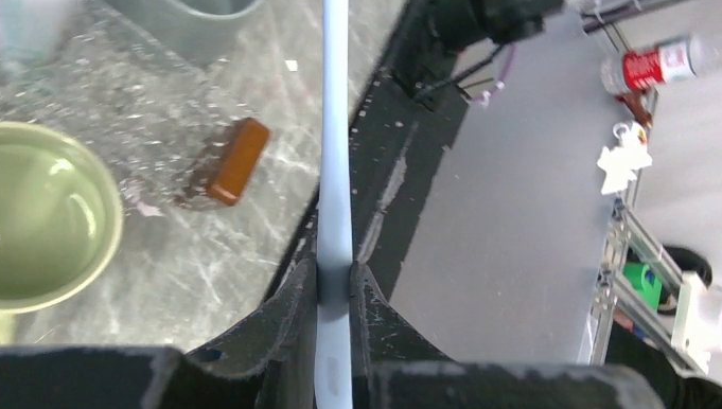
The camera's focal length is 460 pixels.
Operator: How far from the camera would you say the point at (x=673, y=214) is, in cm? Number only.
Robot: 152.7
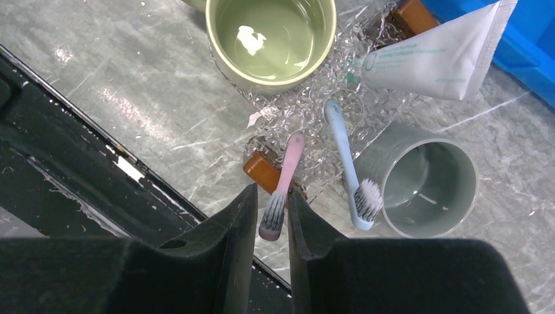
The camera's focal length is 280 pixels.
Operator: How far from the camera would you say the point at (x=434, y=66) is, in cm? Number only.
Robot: 16.3
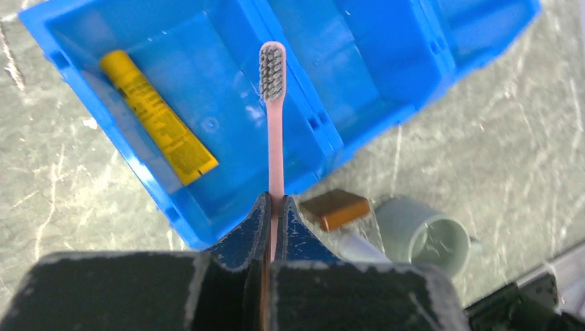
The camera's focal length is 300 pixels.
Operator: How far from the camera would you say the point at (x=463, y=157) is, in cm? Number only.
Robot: 46.5
